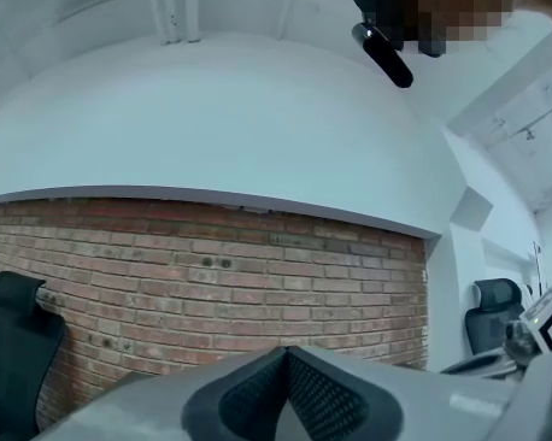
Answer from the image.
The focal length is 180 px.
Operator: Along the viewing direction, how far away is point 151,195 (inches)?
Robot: ~23.9 in
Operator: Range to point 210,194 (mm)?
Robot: ~610 mm
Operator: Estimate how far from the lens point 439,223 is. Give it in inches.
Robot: ~30.1 in
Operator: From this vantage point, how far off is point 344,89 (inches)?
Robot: ~38.8 in
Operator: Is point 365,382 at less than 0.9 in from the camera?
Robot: no
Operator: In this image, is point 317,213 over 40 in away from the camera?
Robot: no
